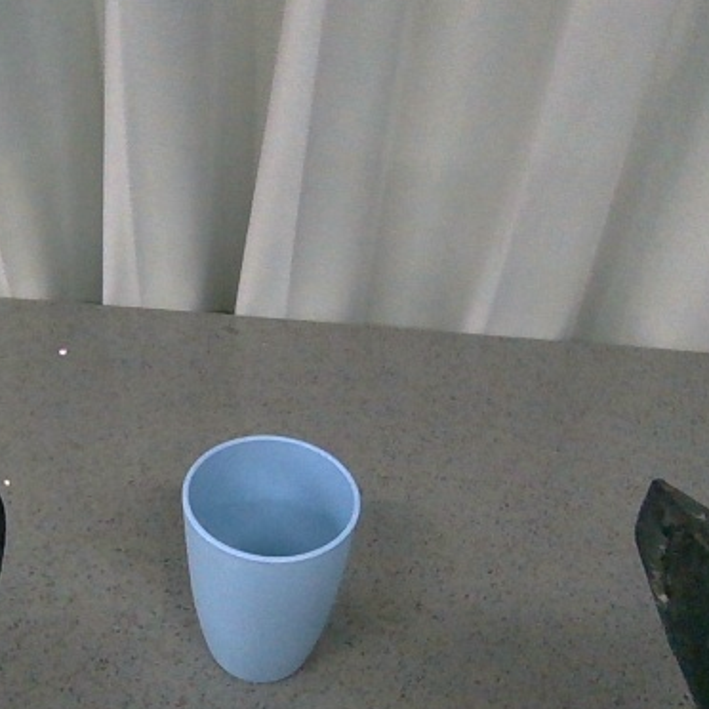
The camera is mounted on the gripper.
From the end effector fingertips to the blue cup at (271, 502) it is 28.8 centimeters.
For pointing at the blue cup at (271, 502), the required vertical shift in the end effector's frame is down.
